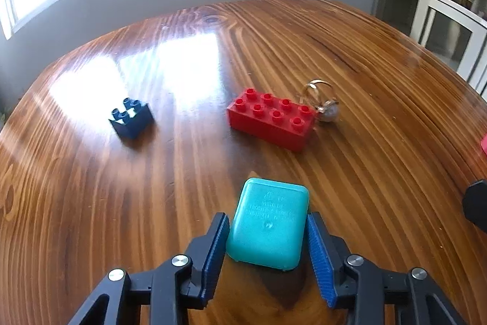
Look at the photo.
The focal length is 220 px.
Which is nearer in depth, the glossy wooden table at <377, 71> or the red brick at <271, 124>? the red brick
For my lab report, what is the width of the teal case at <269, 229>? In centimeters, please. 3.8 centimeters
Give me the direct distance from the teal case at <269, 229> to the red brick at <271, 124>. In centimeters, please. 7.9 centimeters
